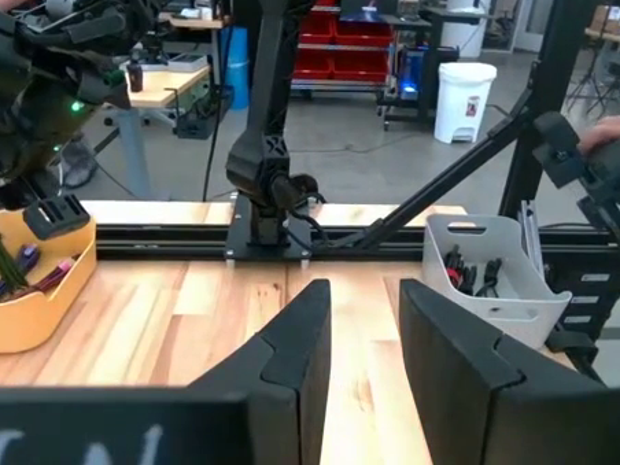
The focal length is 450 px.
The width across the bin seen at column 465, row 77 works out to 0.4 m.
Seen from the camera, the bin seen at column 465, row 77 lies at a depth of 3.4 m.
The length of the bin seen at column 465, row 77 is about 0.6 m.
